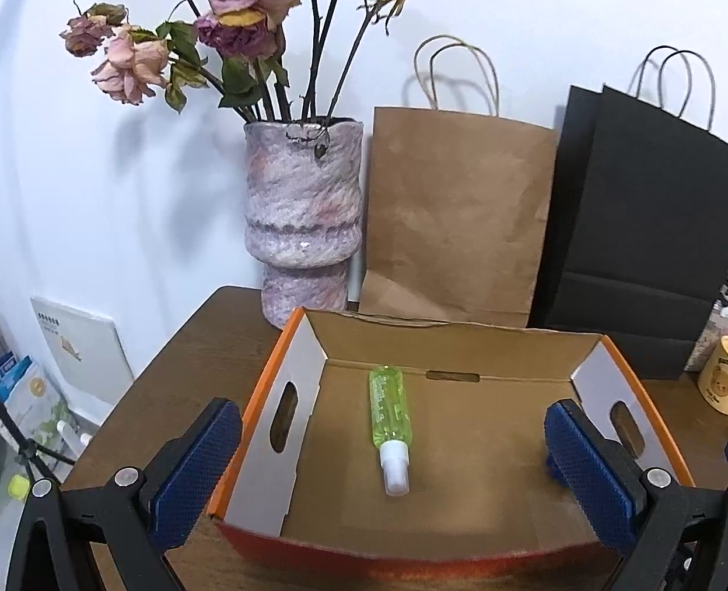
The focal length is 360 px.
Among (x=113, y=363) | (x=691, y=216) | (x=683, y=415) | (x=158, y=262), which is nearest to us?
(x=691, y=216)

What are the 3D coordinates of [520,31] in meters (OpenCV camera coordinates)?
(0.170, -0.301, 0.296)

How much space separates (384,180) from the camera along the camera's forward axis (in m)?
0.377

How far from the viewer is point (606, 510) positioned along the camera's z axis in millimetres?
57

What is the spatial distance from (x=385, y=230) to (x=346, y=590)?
1.137ft

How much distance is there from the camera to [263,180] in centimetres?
31.6

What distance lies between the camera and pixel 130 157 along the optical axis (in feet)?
1.483

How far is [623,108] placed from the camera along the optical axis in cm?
23.8

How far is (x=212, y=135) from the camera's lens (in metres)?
0.422

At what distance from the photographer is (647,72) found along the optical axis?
0.274 metres

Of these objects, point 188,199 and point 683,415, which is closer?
point 683,415

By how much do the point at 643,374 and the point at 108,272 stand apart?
895mm

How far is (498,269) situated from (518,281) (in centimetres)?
2.9

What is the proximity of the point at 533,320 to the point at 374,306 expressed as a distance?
7.36 inches

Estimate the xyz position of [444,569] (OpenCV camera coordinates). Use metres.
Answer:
(0.041, 0.151, 0.151)

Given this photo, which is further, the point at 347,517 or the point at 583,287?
the point at 583,287

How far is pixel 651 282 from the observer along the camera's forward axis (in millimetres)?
303

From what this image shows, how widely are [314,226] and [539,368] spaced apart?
0.274 meters

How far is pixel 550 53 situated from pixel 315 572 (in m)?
0.532

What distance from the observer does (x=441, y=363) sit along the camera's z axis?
14.01 inches

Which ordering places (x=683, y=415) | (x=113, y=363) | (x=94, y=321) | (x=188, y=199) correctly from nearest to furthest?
(x=683, y=415) → (x=188, y=199) → (x=94, y=321) → (x=113, y=363)

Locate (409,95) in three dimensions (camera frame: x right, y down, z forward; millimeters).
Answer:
(49, -228, 364)
